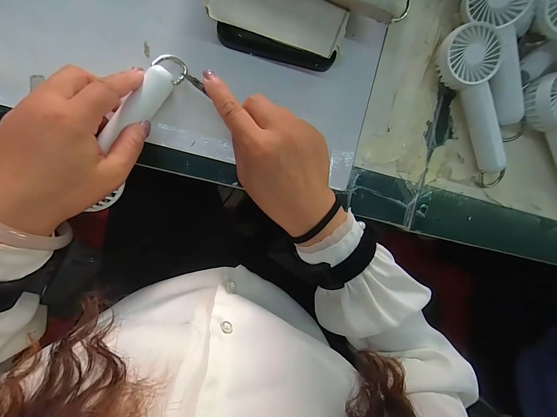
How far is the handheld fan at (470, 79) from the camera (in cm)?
28.7
